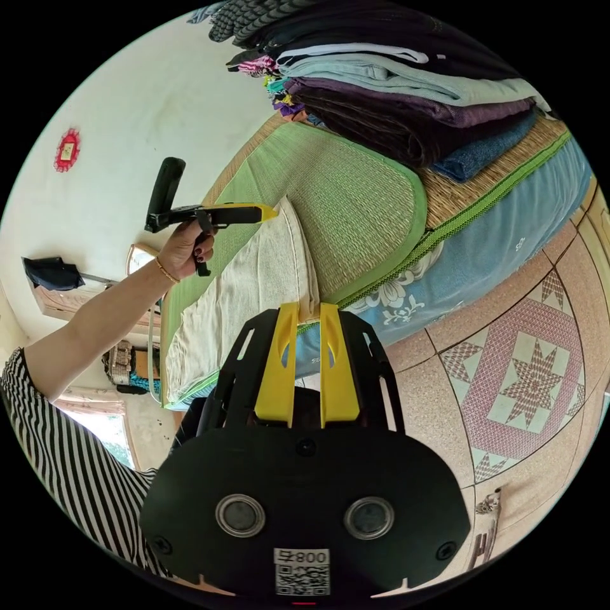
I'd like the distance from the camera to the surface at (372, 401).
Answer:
6.2cm
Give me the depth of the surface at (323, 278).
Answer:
20.9cm
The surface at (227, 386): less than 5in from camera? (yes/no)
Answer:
yes
